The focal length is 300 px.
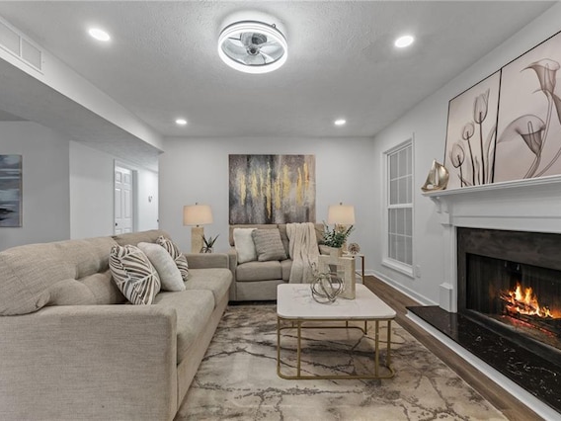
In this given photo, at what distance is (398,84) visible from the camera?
312 centimetres

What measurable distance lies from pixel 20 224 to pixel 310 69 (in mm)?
4896

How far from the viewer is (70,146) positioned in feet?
15.3

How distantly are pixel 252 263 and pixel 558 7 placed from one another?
11.5 feet

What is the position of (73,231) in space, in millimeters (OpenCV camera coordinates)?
(-3261, 334, 4710)

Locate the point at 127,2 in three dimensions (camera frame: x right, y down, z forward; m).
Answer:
(-0.98, -1.33, 1.91)

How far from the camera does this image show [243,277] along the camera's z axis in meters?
3.64

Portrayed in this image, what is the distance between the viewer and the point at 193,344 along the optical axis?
1.80 metres

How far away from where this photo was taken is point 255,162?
5.17 m

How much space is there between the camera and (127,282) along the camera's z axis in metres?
1.95

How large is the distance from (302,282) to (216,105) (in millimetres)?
2435

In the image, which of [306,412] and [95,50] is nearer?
[306,412]

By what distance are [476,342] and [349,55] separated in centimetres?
251

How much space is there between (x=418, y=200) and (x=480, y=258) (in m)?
1.17

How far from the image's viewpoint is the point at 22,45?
7.36 ft

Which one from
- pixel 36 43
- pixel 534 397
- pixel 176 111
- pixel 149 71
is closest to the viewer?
pixel 534 397

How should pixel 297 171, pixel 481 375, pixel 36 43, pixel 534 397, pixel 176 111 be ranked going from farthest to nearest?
pixel 297 171, pixel 176 111, pixel 36 43, pixel 481 375, pixel 534 397

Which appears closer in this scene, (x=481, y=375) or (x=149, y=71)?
(x=481, y=375)

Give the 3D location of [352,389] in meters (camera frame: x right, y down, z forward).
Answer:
(0.45, 1.12, 1.85)

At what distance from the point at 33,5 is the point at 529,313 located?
13.4 feet

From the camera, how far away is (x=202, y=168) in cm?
522

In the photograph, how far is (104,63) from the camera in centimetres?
268

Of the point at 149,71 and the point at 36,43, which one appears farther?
the point at 149,71
